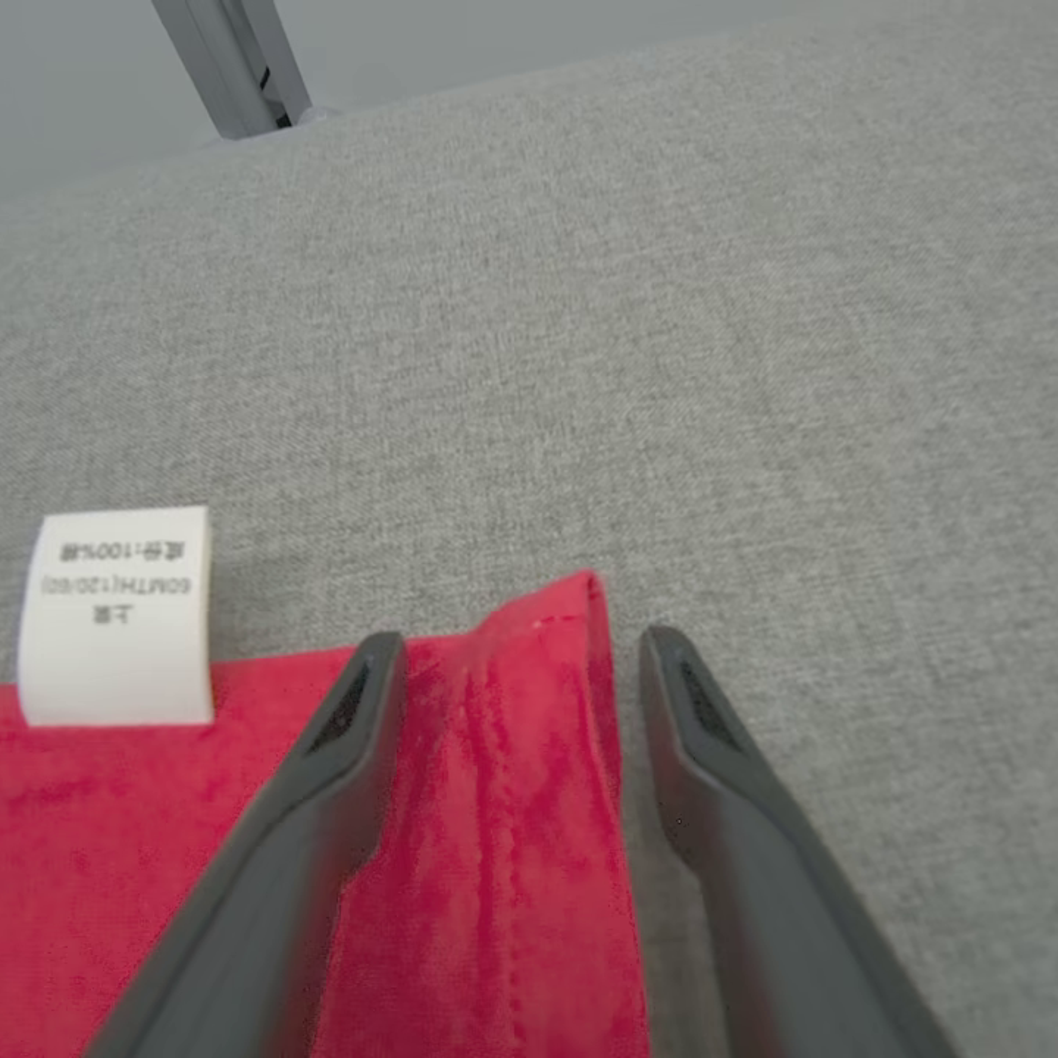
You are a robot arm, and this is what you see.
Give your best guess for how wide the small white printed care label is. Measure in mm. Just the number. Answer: 27
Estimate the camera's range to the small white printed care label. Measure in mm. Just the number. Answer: 101
